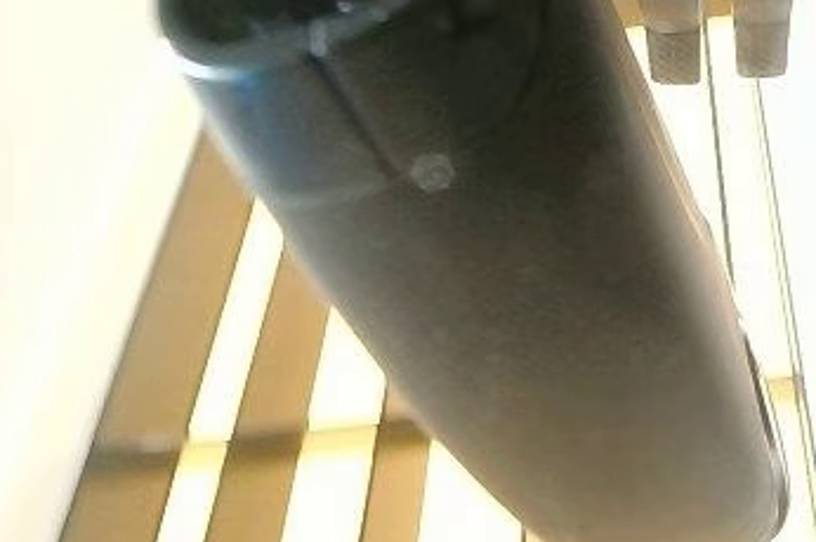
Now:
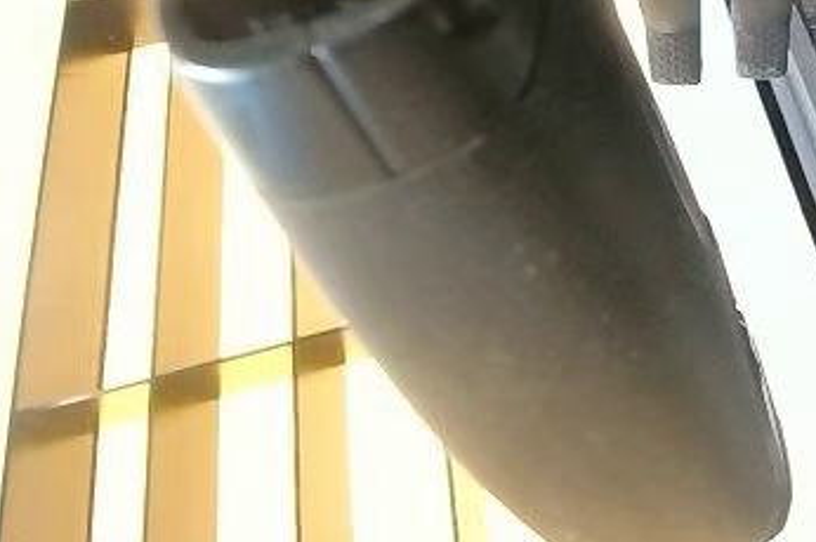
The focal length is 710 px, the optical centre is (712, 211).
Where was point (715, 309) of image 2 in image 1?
on the gripper
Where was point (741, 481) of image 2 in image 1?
on the gripper
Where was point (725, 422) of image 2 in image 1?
on the gripper
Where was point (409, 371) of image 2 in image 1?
on the gripper
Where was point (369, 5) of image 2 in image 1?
on the gripper
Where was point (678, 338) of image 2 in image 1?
on the gripper
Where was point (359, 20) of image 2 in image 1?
on the gripper
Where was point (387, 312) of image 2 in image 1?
on the gripper
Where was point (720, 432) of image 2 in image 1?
on the gripper
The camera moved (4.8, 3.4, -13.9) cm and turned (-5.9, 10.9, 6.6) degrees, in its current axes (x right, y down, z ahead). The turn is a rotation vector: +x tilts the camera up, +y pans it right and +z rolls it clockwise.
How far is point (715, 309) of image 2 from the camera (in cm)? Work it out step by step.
Match in image 1: it moves with the camera, so can't triangulate
Estimated depth ≈ 7.6 cm
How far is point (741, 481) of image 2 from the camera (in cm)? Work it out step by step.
Match in image 1: it moves with the camera, so can't triangulate
Estimated depth ≈ 8.6 cm
